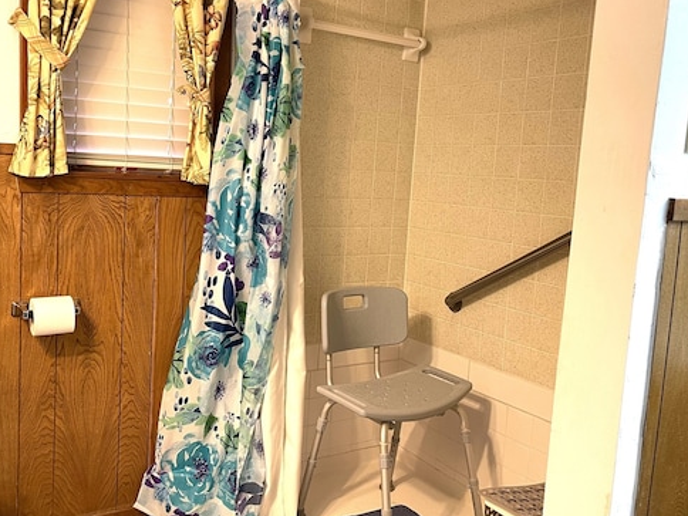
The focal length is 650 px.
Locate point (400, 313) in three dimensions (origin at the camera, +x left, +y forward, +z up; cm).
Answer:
(-22, 254, -22)

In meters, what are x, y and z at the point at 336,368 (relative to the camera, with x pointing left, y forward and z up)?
(0.03, 2.72, -0.46)

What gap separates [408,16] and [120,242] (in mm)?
1533

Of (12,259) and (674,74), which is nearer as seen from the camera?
(674,74)

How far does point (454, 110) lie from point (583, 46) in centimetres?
59

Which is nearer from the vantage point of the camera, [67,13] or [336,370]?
[67,13]

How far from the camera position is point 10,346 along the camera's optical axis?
197 cm

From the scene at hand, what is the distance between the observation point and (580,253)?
1.06 m

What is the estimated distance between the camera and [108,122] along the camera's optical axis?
6.83 feet

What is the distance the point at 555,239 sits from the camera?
228cm

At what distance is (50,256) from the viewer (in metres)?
1.99

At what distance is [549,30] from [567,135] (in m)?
0.39

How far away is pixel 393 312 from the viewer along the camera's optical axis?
8.26 feet

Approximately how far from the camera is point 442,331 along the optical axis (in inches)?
107

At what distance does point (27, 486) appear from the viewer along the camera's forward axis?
2070 mm

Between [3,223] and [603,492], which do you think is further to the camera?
[3,223]

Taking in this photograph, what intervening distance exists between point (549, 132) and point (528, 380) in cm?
90

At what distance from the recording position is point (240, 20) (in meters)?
2.11

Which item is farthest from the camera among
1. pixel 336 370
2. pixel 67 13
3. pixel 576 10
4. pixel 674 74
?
pixel 336 370

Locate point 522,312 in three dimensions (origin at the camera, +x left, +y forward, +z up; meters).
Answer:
(-0.66, 2.42, -0.20)

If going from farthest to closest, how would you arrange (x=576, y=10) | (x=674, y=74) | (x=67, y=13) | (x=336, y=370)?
(x=336, y=370) > (x=576, y=10) > (x=67, y=13) > (x=674, y=74)

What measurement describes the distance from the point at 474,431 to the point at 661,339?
1606mm

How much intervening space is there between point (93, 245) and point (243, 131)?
610 mm
